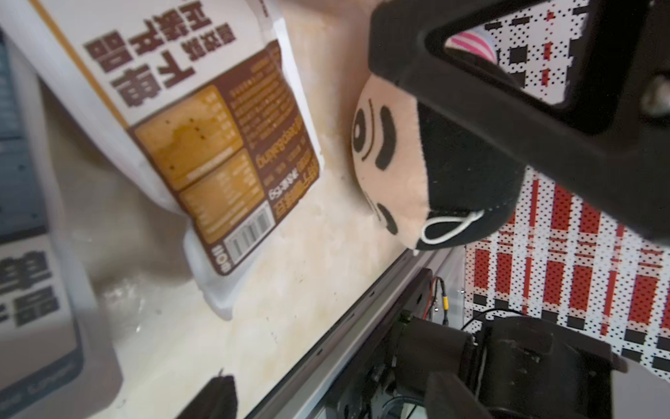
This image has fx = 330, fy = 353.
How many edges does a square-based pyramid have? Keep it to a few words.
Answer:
Eight edges
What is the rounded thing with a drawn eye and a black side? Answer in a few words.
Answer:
A soft plush toy
Need to know if point (635,179) is further from the camera than point (626,417). True or false?
Answer:
false
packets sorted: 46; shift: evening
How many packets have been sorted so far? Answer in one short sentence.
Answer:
So far, 46 packets have been sorted.
For this image, determine the depth of point (93,21). [inches]
Answer:
3.1 in
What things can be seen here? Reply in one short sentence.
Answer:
Two printed packets, a soft toy with a face, black machine parts and a red, black and white patterned surface are in view.
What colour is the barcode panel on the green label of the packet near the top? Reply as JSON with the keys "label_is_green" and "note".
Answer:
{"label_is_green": false, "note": "The label is brown and orange, not green; its barcode panel is white."}
At what distance from the camera does the brown-orange bag seen at (181,84) appear in inches?
Answer:
3.7 in
